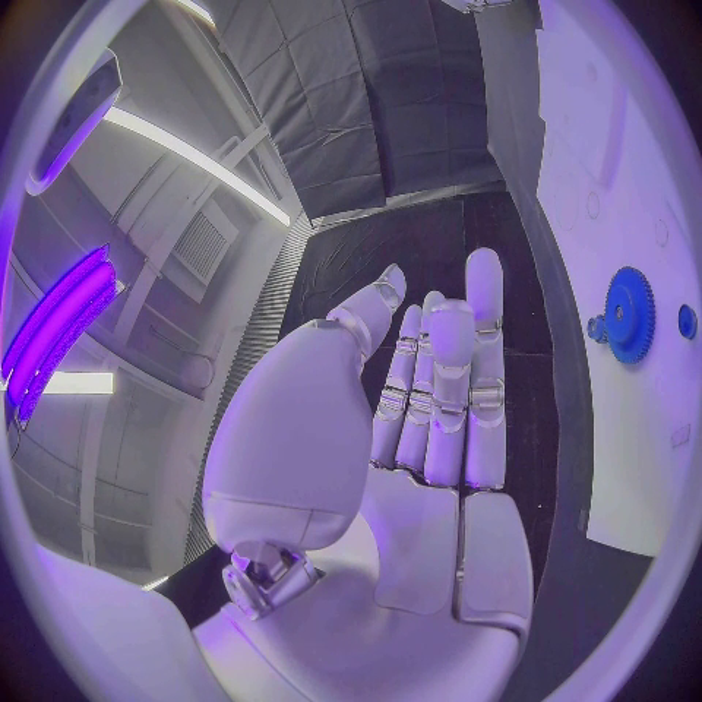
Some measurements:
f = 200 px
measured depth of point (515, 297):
0.65 m
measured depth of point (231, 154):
1.26 m
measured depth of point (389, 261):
0.98 m
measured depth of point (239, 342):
1.46 m
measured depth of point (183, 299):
1.41 m
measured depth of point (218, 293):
1.61 m
